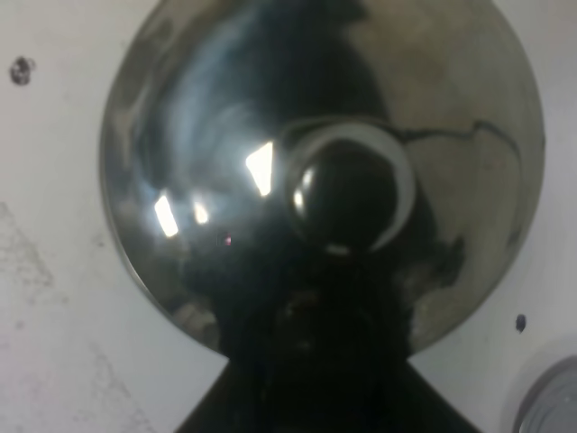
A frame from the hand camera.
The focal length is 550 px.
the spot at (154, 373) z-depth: 9.4in
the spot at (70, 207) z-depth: 8.5in
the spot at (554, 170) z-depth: 12.0in
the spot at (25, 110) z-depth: 8.2in
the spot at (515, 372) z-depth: 12.2in
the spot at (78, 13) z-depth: 8.3in
